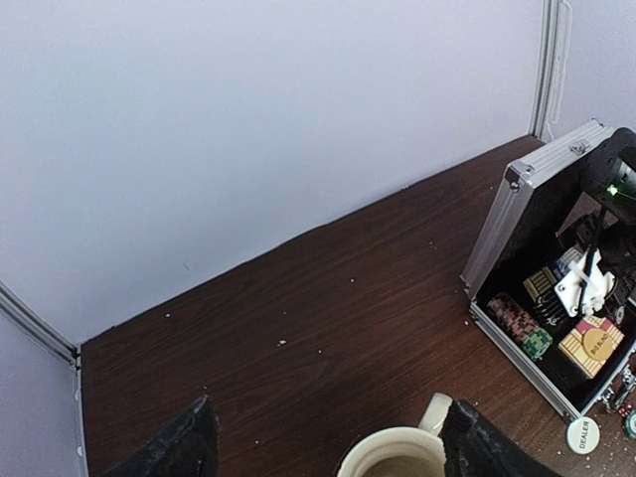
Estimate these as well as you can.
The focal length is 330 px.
Input: If you faced the camera, which of your ears, left or right, would be farther from the box located at (540, 189)?
Output: Right
Input: Suppose the cream ceramic mug located at (396, 451) is slid to the left in the camera's view while the gripper stays still. Relative to the gripper, is the cream ceramic mug located at (396, 451) moving away from it or toward it?
Output: Toward it
Input: Gripper's leading side when heading for the cream ceramic mug located at (396, 451), camera view: left or right?
Output: Right
